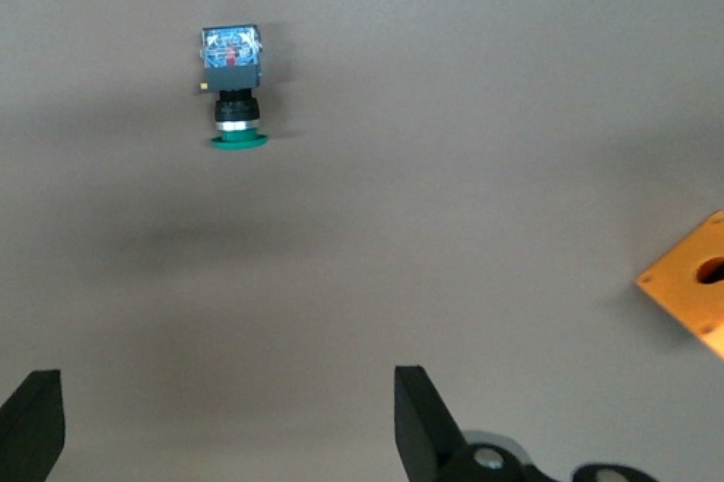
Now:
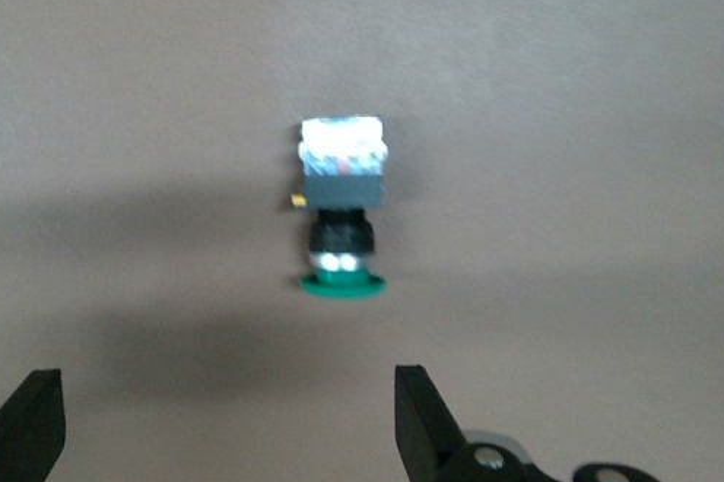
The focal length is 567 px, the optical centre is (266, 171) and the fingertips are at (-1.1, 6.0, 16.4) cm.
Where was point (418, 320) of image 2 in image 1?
[295, 162]
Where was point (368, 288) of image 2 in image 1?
[256, 141]
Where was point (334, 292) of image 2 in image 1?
[233, 146]
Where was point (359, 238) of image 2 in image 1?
[247, 109]
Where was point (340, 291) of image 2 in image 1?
[237, 144]
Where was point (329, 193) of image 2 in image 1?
[223, 79]
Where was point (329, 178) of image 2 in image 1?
[222, 69]
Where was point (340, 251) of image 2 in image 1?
[235, 119]
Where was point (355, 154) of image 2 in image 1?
[238, 51]
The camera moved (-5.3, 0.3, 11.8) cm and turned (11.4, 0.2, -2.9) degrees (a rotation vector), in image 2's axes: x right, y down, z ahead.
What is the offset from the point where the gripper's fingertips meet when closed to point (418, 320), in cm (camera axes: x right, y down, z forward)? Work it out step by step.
Match in image 1: (295, 162)
Lens distortion: small
Without the rotation = (295, 162) rotated by (-11.4, -0.2, 2.9) degrees = (291, 277)
Disparity in x = 291 - 418 = -127 px
Pixels from centre = 291 - 266 = 25 px
Depth = (focal length * move right - pixels from centre * move ahead) / disparity = (567 * (-5.3) - 25 * 11.8) / (-127) = (-3005.1 - 295) / (-127) = -3300.1 / (-127) = 26.0 cm
Right of the camera = (x - centre x) * depth / focal length = (418 - 266) * 26.0 / 567 = 7.0 cm
Down from the camera = (y - centre y) * depth / focal length = (320 - 171) * 26.0 / 567 = 6.8 cm
Offset = (right, down, depth) - fingertips = (7.0, 6.8, 26.0) - (-1.1, 6.0, 16.4) = (8.1, 0.8, 9.6) cm
Between the fingers? no
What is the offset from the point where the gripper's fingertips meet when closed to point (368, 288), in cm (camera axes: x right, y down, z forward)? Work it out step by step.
Match in image 1: (256, 141)
Lens distortion: small
Without the rotation = (256, 141) rotated by (-11.4, -0.2, 2.9) degrees = (253, 254)
Disparity in x = 253 - 368 = -115 px
Pixels from centre = 253 - 266 = -13 px
Depth = (focal length * move right - pixels from centre * move ahead) / disparity = (567 * (-5.3) - (-13) * 11.8) / (-115) = (-3005.1 - (-153.4)) / (-115) = -2851.7 / (-115) = 24.8 cm
Right of the camera = (x - centre x) * depth / focal length = (368 - 266) * 24.8 / 567 = 4.5 cm
Down from the camera = (y - centre y) * depth / focal length = (288 - 171) * 24.8 / 567 = 5.1 cm
Offset = (right, down, depth) - fingertips = (4.5, 5.1, 24.8) - (-1.1, 6.0, 16.4) = (5.6, -0.9, 8.4) cm
Between the fingers? no
